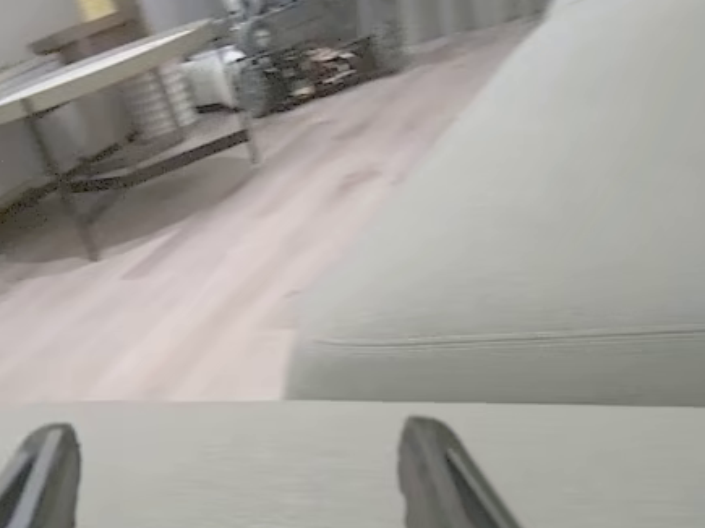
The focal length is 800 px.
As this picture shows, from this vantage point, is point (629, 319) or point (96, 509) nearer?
point (96, 509)

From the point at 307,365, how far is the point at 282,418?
158 mm

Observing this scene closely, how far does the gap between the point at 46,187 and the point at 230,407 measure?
8.411ft

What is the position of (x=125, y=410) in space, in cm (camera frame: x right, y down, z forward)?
(-15.0, 9.7, 51.2)

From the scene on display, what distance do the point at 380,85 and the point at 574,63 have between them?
228.1cm

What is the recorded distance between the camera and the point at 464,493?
9.4 cm

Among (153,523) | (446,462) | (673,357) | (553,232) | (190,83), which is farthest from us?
(190,83)

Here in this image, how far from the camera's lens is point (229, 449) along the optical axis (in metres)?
0.42

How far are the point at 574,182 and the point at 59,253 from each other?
1962 millimetres

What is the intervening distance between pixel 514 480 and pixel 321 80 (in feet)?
10.23

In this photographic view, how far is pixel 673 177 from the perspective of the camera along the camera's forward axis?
62.5 centimetres

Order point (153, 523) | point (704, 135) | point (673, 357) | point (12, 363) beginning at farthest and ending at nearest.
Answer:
point (12, 363) → point (704, 135) → point (673, 357) → point (153, 523)

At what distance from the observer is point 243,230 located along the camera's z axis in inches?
80.47

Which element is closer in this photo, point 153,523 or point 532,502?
point 532,502

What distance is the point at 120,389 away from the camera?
1381 mm

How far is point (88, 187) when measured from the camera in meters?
2.63

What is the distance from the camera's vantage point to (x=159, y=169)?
2.56 m

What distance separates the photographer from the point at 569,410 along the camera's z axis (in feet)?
1.28

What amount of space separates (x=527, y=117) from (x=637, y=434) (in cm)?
56.0

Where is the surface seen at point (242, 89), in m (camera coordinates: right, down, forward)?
(-0.459, -0.706, 3.381)

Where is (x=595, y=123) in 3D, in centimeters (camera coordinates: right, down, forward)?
(21.5, -12.3, 78.8)

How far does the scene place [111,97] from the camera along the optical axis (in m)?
3.52
